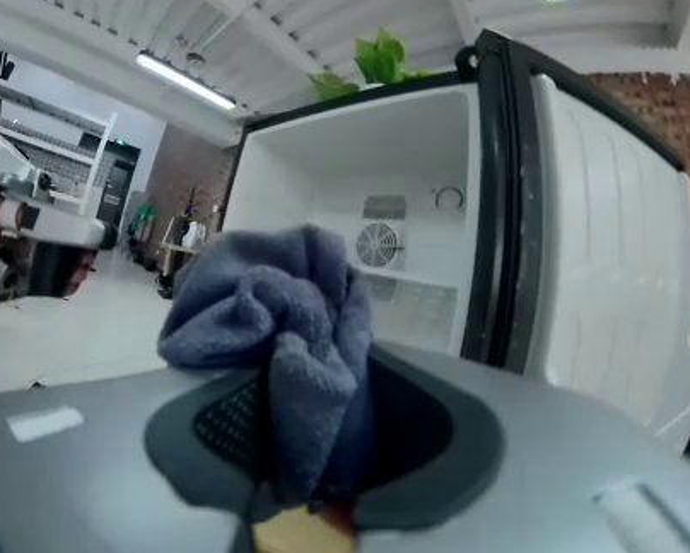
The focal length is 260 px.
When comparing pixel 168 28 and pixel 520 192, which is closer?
pixel 520 192

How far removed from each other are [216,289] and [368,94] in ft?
0.976

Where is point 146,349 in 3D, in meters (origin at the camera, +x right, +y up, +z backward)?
(-1.528, -0.645, -1.716)

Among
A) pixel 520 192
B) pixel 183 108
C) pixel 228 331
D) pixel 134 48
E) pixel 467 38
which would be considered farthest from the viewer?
pixel 183 108

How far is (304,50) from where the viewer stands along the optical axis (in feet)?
6.104

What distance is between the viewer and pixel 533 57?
0.478ft

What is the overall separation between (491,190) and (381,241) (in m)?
0.295

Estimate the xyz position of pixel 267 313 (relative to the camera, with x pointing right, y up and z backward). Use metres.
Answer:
(-0.025, -0.013, -0.083)

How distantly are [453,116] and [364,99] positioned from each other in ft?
0.362

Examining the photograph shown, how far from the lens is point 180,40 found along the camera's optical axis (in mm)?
1637

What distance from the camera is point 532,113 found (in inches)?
5.74

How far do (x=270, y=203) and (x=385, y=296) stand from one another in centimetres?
27.7

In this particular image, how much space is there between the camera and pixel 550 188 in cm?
15.3

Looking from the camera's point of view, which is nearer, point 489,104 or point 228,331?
point 228,331

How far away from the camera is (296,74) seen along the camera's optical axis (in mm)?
2210

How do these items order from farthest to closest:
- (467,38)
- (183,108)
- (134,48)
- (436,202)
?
(183,108)
(134,48)
(467,38)
(436,202)

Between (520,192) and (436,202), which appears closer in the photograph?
(520,192)

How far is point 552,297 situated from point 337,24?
251.4 centimetres

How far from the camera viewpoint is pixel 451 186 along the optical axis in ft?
1.328

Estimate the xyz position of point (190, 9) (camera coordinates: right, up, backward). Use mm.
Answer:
(-1388, 2328, -1261)

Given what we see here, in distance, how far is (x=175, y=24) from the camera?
1415mm

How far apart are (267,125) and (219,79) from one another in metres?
3.250

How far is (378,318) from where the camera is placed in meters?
0.473
